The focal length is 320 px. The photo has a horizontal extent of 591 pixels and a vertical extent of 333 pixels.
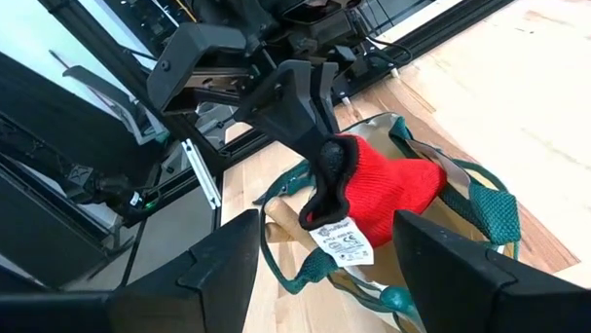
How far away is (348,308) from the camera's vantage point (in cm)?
34.2

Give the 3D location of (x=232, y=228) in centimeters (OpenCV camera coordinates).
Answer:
(-1.7, 1.7, 8.8)

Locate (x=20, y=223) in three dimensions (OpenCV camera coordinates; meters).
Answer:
(-1.861, 0.386, 2.164)

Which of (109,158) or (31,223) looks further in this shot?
(109,158)

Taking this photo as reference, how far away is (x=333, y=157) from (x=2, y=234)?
9.328 feet

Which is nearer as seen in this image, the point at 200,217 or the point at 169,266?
the point at 169,266

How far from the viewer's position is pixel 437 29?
0.60 meters

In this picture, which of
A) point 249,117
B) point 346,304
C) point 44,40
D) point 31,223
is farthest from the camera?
point 44,40

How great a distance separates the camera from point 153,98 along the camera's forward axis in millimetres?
179

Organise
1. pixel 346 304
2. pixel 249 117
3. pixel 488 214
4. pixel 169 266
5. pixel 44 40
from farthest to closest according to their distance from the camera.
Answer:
pixel 44 40, pixel 346 304, pixel 249 117, pixel 488 214, pixel 169 266

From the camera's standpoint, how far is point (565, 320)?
0.04 metres

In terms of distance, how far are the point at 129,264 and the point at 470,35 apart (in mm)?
2413

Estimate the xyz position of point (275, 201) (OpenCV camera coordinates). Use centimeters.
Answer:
(-1.6, 2.7, 24.5)

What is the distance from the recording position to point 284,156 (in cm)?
60.8

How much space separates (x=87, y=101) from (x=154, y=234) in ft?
4.49

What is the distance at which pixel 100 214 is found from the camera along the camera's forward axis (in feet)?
8.76

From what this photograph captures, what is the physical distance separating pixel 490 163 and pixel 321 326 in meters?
0.27

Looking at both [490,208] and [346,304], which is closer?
[490,208]

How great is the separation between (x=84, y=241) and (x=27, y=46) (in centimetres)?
158.5

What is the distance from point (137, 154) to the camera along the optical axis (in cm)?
276.8

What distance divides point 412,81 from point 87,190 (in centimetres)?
66.5

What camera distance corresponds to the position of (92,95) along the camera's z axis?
2617mm

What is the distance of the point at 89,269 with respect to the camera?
8.019 ft
